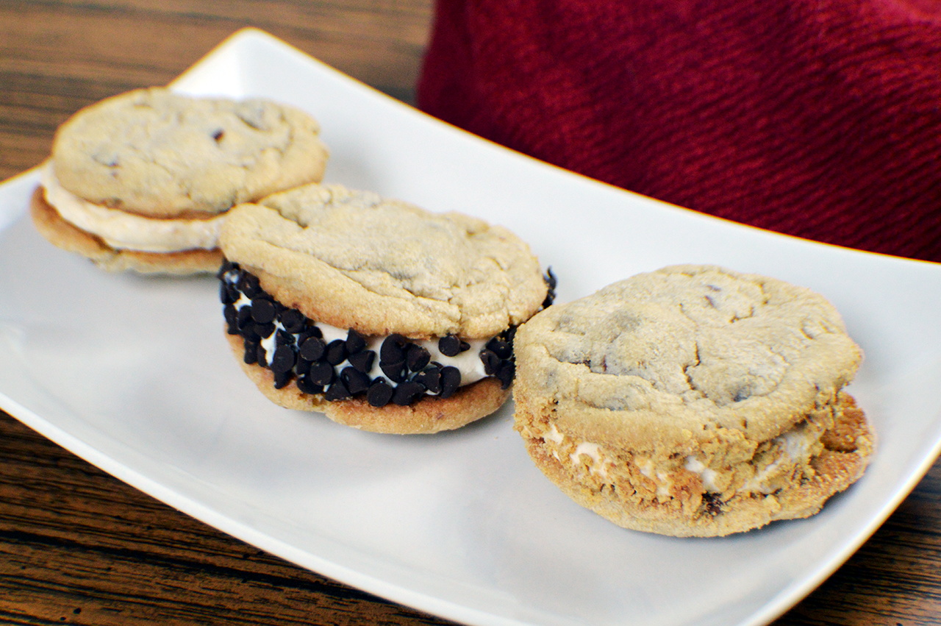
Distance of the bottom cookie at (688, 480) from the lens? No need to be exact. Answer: Approx. 20 centimetres.
